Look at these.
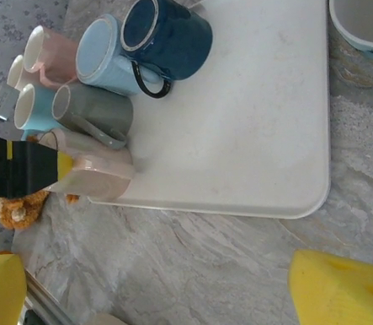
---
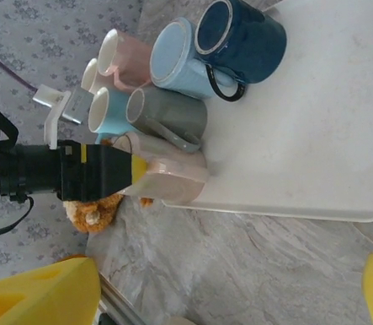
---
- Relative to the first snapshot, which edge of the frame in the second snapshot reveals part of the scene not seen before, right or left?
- left
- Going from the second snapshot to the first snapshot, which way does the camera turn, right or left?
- right
